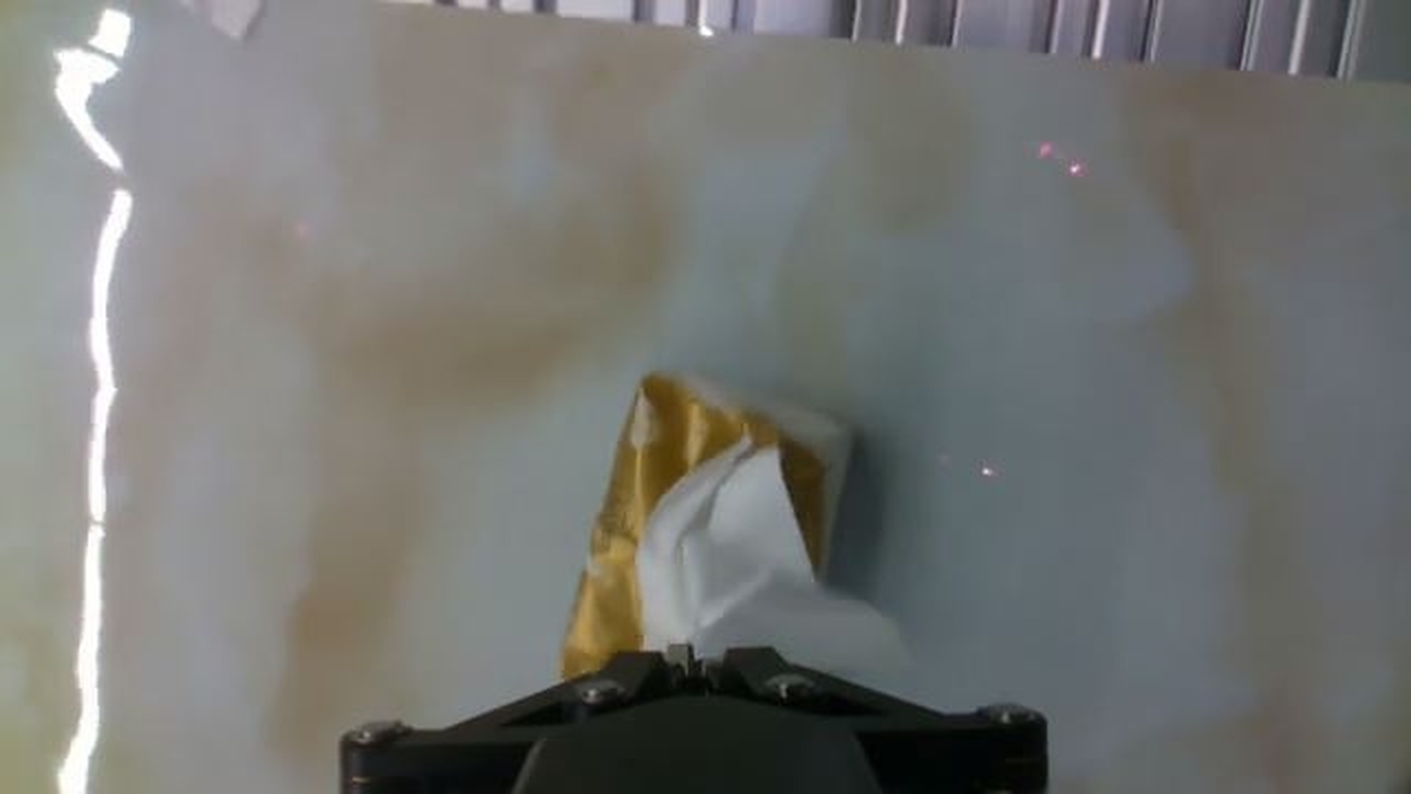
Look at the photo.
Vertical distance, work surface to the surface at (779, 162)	0.0 cm.
